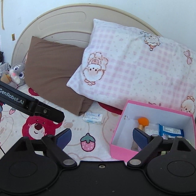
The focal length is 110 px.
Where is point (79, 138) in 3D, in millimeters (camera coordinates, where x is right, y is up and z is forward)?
(-78, -167, 438)

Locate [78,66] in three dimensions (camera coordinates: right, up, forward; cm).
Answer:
(-10.2, 15.9, 55.5)

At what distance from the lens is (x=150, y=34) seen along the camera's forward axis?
42.9 centimetres

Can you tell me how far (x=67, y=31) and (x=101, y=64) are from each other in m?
0.381

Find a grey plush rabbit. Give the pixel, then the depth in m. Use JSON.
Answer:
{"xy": [17, 72], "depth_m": 0.733}

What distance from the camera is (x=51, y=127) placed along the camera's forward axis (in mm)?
490

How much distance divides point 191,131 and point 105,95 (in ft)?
1.279

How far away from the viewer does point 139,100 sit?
18.24 inches

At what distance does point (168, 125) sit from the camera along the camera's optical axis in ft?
1.343

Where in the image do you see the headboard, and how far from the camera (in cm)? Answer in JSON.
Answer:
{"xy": [60, 25], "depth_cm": 59.5}

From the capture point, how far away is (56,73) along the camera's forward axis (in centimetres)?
59.1

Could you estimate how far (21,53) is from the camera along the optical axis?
856 mm

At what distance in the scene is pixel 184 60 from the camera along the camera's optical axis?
1.220 feet

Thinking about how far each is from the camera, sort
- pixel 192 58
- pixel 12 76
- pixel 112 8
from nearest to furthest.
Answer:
pixel 192 58 → pixel 112 8 → pixel 12 76

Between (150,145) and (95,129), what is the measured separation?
40.7 cm

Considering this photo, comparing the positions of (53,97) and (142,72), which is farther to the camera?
(53,97)

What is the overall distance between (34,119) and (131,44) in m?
0.608

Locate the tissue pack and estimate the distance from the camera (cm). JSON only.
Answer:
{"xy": [94, 118], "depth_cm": 48.4}

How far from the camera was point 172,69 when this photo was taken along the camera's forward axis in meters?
0.401

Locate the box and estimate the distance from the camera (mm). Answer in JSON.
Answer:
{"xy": [124, 152], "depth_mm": 292}
